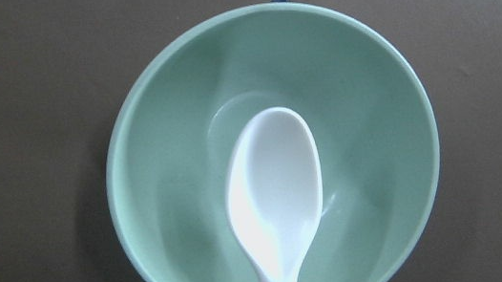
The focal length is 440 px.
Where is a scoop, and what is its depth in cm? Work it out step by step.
Position in the image: (275, 193)
Edge pixels: (226, 212), (321, 212)
Size in the image = 321 - 226 = 95 px
Actual size ≈ 3.5 cm
Depth = focal length × actual size / size in the image = 440 × 3.5 / 95 = 16.2 cm
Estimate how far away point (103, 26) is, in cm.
21.7
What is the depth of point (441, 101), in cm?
24.5
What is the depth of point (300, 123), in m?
0.18
